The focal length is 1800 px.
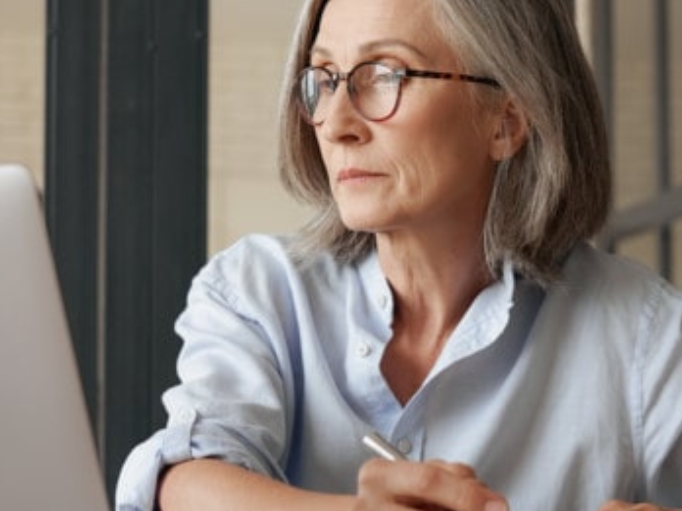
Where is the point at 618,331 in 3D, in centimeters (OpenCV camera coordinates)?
(31, 9, 203)

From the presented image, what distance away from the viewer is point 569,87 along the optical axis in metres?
2.12

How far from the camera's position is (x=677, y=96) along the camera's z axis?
3299 mm

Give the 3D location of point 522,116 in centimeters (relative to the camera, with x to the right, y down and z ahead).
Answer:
(21, -16, 212)

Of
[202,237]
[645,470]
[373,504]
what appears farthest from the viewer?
[202,237]

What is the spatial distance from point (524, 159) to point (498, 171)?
0.11ft

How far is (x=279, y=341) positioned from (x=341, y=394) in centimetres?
9

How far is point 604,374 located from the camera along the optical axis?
78.8 inches

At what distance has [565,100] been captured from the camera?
2126 millimetres

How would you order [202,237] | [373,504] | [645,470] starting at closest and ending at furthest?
1. [373,504]
2. [645,470]
3. [202,237]

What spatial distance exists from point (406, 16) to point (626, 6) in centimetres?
125

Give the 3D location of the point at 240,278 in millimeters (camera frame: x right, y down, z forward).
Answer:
(-114, 27, 2037)

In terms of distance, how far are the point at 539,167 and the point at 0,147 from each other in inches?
65.5

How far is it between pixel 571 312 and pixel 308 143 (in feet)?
1.25

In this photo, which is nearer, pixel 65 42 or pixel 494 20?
pixel 494 20

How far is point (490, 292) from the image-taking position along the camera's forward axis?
2.03 metres

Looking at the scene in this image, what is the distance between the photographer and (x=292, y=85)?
211cm

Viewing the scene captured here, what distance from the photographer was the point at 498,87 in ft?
6.77

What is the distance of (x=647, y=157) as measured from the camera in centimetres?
330

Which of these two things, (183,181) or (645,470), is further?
(183,181)

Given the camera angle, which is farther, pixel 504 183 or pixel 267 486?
pixel 504 183

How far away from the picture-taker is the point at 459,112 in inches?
80.6

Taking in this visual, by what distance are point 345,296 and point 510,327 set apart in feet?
0.63
